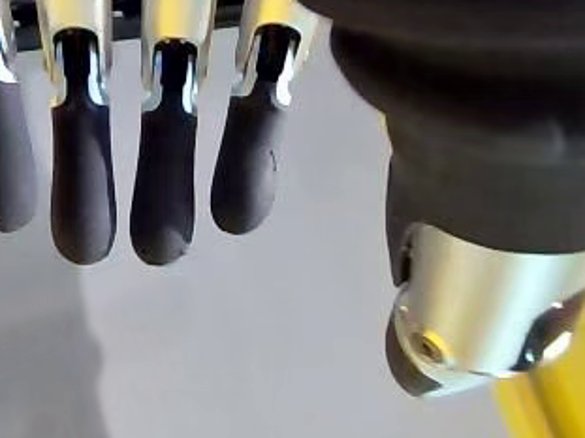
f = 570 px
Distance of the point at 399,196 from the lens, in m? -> 0.075 m
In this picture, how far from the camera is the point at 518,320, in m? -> 0.081 m
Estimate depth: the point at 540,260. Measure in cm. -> 7.0 cm
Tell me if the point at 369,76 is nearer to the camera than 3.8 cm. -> no
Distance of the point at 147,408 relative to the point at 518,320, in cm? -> 71.9 cm
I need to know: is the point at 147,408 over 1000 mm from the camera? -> no
